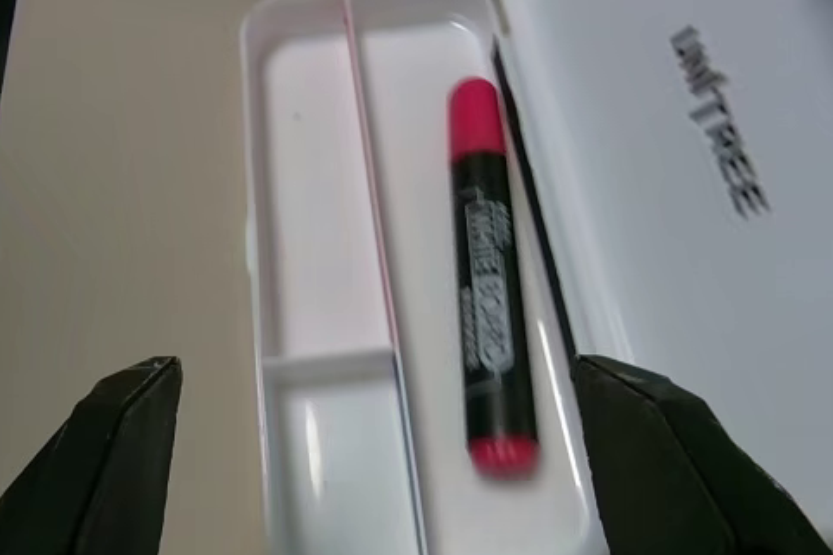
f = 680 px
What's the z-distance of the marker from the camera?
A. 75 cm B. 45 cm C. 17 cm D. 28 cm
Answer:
C
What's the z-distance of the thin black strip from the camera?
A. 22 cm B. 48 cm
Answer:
A
